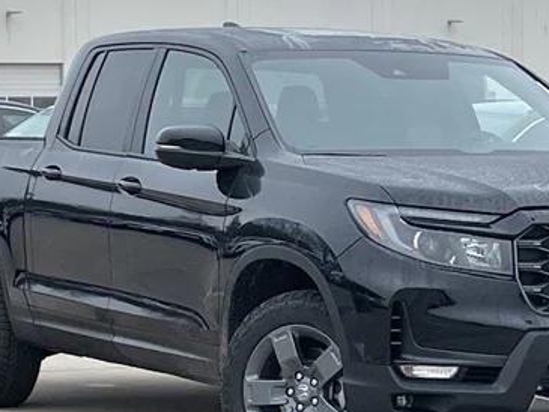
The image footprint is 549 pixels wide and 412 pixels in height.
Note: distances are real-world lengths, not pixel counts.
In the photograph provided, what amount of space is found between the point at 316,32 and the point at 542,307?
2.38 m

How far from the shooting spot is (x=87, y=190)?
29.6 ft

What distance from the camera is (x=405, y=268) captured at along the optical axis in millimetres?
7047

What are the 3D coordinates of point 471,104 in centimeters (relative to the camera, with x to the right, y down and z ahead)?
(88, -46, 860)

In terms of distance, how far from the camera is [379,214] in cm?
722

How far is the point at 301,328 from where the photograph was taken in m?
7.49

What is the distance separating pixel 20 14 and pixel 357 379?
44438mm

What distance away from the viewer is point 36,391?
10.7 meters

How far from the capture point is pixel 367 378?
7.11 m

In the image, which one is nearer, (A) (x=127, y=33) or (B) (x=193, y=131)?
(B) (x=193, y=131)

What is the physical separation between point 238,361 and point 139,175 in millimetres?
1315

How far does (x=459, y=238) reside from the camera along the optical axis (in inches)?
279

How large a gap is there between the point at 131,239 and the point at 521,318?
2226 millimetres

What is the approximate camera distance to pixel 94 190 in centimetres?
897

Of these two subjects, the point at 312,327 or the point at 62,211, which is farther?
the point at 62,211

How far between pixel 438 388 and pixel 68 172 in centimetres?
284

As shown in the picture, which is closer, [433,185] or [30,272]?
[433,185]

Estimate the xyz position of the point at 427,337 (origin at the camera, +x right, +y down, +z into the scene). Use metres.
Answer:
(0.56, 0.48, 7.03)

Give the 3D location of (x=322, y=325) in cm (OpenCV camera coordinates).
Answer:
(18, 46, 738)

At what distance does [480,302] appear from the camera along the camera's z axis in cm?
701

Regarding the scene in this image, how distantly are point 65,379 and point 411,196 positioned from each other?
4.43 m
